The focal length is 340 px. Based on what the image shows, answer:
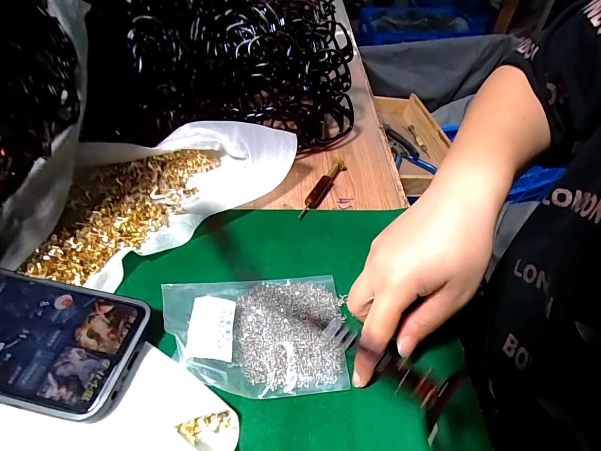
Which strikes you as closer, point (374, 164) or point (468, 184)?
point (468, 184)

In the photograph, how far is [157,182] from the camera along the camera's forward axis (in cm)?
38.6

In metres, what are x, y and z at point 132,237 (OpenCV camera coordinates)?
(-0.151, 0.011, 0.328)

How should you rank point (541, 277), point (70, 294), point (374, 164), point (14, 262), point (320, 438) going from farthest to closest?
point (374, 164) > point (14, 262) > point (70, 294) > point (541, 277) > point (320, 438)

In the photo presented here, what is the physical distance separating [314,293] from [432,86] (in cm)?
111.5

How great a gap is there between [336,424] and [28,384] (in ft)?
0.646

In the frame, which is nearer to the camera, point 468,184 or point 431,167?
point 468,184

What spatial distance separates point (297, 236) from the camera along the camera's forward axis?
333mm

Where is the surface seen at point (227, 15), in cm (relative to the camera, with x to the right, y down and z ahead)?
(-9.2, -27.0, 45.0)

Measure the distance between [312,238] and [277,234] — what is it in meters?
0.034

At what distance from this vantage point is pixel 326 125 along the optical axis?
469 mm

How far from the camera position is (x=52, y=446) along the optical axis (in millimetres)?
230

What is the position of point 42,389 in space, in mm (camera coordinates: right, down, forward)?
(-161, 103, 232)

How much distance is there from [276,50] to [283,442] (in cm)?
41.8

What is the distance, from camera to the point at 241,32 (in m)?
0.449

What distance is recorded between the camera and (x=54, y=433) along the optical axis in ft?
0.763

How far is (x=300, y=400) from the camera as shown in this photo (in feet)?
0.754

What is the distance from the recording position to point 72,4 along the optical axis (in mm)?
323

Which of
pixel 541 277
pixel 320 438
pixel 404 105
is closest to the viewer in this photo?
pixel 320 438

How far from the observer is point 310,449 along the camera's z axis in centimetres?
21.2

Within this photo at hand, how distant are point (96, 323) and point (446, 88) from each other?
1257 mm

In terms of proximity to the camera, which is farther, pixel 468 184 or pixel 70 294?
pixel 70 294

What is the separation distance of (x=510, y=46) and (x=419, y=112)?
75.9cm
